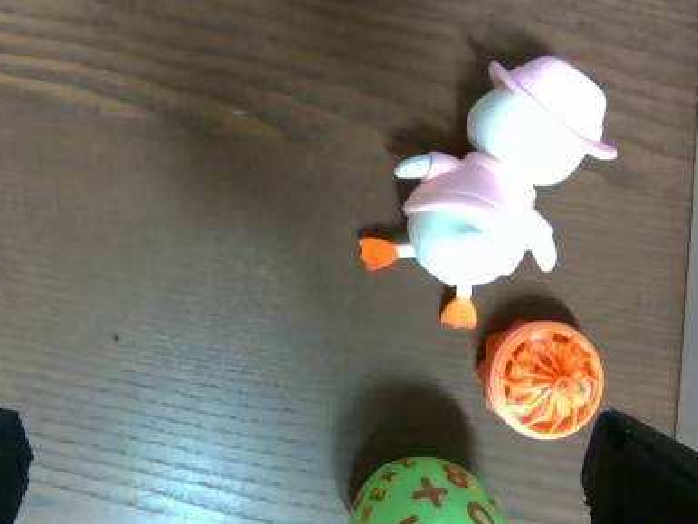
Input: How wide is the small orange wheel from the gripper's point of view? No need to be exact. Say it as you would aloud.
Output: five centimetres
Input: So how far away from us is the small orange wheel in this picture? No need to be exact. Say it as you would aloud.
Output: twenty-six centimetres
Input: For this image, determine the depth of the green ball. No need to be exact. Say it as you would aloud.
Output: twenty-two centimetres
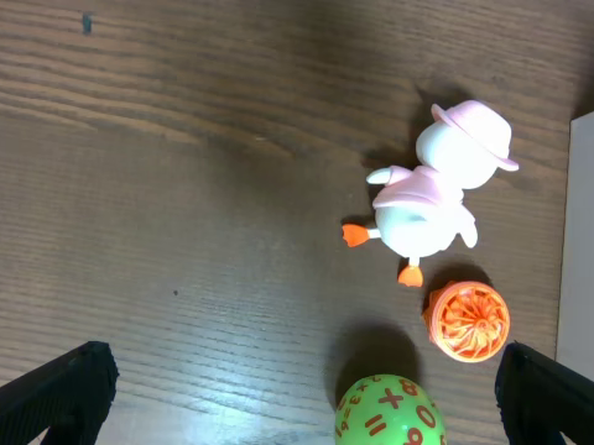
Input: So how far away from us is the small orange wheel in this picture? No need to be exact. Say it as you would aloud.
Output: twenty-six centimetres
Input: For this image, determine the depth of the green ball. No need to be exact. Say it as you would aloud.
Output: twenty-two centimetres
